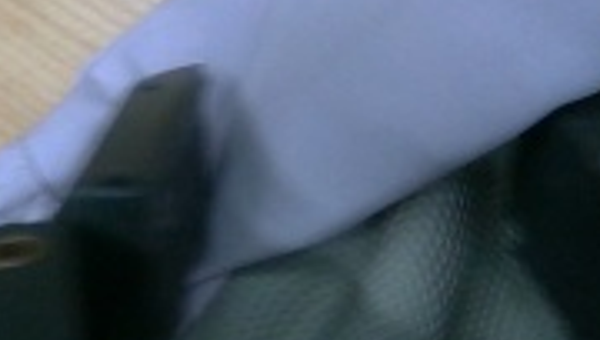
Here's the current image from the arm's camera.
<question>does the spot at (541,195) sit further than 0.2 m away from the lens
(A) No
(B) Yes</question>
<answer>(A)</answer>
<question>How far off is the spot at (515,231) from whoever took this picture?
(A) 0.10 m
(B) 0.05 m
(C) 0.01 m
(D) 0.03 m</question>
<answer>(A)</answer>
<question>Kindly provide the distance between the spot at (438,221) and the spot at (105,101).
(A) 0.09 m
(B) 0.05 m</question>
<answer>(B)</answer>
